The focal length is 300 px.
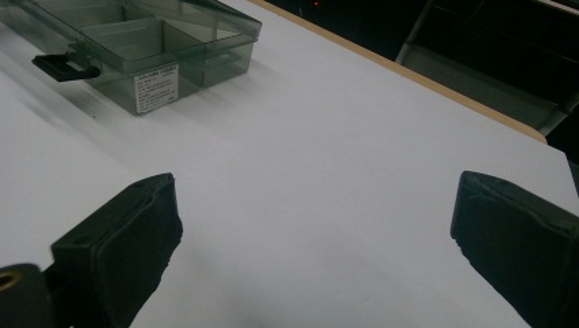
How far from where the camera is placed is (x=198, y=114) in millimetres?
226

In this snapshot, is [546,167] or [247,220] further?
[546,167]

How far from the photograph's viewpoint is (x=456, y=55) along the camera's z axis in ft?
5.089

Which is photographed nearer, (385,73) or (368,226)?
(368,226)

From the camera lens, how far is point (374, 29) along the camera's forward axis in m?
1.649

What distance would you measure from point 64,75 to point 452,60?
1.778m

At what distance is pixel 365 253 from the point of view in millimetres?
172

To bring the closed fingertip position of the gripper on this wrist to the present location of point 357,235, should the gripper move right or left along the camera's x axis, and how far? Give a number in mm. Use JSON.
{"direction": "right", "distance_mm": 32}

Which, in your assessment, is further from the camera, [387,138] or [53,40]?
[387,138]

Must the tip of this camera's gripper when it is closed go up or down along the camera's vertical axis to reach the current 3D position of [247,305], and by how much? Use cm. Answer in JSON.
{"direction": "down", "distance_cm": 5.8}

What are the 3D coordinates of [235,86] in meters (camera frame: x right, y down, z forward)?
(-0.048, -0.070, 0.269)

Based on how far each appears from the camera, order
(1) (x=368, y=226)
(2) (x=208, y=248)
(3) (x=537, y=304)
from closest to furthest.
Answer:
1. (3) (x=537, y=304)
2. (2) (x=208, y=248)
3. (1) (x=368, y=226)

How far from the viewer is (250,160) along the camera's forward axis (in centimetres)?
20.4

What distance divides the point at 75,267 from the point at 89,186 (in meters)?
0.124

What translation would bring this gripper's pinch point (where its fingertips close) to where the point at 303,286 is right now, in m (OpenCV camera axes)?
(-0.001, 0.055, 0.036)

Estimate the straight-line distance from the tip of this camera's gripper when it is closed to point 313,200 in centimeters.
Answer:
8.2

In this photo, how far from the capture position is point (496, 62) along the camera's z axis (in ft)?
4.829

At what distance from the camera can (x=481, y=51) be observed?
1.488m

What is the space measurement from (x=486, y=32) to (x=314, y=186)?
5.564 ft

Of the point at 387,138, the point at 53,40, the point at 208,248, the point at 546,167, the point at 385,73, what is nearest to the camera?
the point at 208,248

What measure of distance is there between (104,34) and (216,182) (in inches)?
5.20

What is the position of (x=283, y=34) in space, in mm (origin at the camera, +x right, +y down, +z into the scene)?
(-7, -171, 392)

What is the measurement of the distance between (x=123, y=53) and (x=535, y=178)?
0.385 metres

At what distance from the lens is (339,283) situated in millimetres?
154

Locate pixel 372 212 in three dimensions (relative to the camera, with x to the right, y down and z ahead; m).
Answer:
(0.055, 0.032, 0.197)

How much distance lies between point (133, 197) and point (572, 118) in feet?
6.233

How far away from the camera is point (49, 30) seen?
0.207 metres
